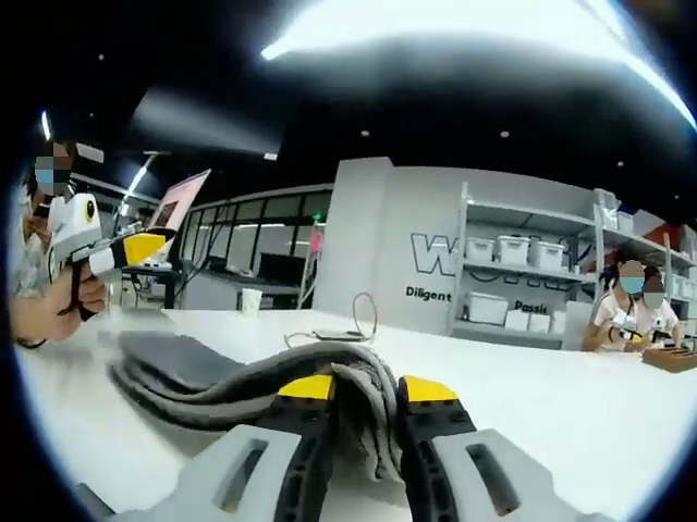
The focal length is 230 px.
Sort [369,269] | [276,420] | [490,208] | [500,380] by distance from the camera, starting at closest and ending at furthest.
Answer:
1. [276,420]
2. [500,380]
3. [490,208]
4. [369,269]

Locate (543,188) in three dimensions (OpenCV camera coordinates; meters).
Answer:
(2.291, -1.051, 2.091)

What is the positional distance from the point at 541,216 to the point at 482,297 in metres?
1.009

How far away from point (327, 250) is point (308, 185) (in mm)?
1794

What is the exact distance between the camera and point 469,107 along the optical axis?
1.634 m

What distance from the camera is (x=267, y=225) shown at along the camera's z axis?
4.209 meters

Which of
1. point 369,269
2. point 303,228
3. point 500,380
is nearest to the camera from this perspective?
point 500,380

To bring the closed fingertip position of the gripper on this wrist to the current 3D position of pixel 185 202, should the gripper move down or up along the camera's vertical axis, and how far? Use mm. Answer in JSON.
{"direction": "up", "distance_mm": 220}

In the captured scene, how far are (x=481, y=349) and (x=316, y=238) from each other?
242.2 centimetres

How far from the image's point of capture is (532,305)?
80.01 inches

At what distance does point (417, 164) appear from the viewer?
9.310 feet

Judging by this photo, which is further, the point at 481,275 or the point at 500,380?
the point at 481,275

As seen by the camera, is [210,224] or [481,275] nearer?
[481,275]

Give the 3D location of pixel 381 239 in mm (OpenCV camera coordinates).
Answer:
(240, -393, 2802)

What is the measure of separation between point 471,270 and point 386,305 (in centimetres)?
106.0

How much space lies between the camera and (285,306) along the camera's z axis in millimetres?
2861

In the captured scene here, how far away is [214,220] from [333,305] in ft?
14.233

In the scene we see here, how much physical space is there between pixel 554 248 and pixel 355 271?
2127mm

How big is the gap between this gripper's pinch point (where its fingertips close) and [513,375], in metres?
0.482

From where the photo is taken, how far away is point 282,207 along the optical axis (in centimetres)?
412.6

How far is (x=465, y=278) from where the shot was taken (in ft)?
7.684

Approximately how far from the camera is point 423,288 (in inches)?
100.59

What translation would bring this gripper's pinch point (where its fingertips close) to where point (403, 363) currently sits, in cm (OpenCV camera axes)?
(8.1, 15.0, 35.3)

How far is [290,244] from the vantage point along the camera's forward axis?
3.940 meters

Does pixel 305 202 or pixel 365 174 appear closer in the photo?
pixel 365 174

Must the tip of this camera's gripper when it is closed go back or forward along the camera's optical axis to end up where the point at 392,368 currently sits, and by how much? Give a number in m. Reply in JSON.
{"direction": "forward", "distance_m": 0.316}

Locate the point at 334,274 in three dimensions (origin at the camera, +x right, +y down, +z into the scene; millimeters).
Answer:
(-323, 33, 2730)
